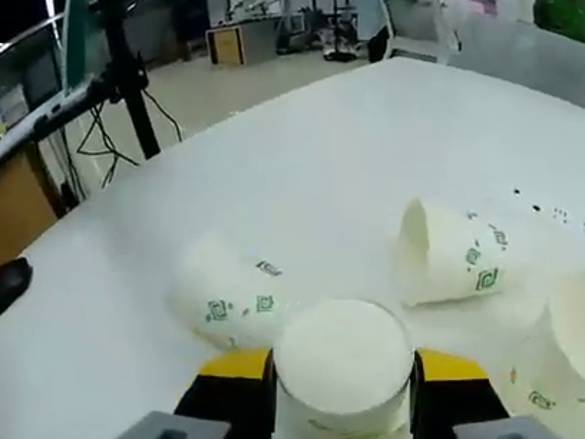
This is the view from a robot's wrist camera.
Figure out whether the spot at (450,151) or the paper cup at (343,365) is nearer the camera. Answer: It's the paper cup at (343,365).
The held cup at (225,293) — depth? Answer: The depth is 16.7 centimetres.
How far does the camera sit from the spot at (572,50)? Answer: The camera is 43.2 centimetres from the spot at (572,50).
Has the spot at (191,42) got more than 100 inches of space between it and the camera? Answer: yes
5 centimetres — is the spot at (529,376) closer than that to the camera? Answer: no
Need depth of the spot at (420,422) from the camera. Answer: Close to 6.9 centimetres.
